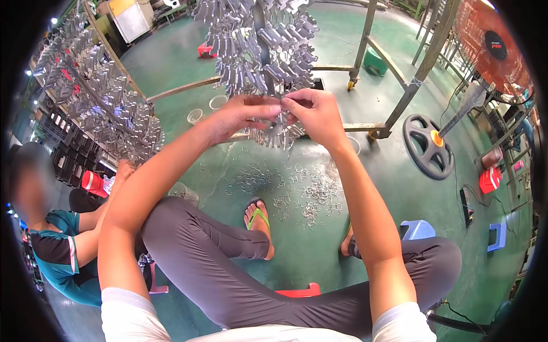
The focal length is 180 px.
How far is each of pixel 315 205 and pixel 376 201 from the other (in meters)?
0.511

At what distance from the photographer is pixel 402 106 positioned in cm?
56.6

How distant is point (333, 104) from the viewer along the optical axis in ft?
0.883

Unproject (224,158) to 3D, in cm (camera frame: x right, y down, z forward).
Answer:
(-26.8, -5.5, 87.8)

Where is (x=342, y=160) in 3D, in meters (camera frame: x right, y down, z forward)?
(0.108, -0.015, 0.273)

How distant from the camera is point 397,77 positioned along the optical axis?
52.3 centimetres

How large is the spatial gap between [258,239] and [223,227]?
17.0 cm

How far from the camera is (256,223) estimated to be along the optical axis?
2.202 feet

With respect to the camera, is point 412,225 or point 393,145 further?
point 393,145

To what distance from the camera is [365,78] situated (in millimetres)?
1048

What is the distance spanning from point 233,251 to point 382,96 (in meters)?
1.248

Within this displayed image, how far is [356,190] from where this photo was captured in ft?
0.888

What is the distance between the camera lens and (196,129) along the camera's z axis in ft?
0.882

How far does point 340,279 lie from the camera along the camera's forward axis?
24.09 inches

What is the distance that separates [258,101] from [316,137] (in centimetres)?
14.8

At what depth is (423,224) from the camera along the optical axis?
535mm

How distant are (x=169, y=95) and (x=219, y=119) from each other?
1.016 meters

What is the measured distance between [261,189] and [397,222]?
692 mm

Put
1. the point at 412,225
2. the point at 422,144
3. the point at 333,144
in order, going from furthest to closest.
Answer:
the point at 422,144
the point at 412,225
the point at 333,144

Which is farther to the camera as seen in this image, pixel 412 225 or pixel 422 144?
pixel 422 144

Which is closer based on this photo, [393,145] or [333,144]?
[333,144]

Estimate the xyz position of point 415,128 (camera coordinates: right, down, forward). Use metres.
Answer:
(0.925, -0.275, 0.874)

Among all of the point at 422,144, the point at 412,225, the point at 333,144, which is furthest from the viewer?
the point at 422,144
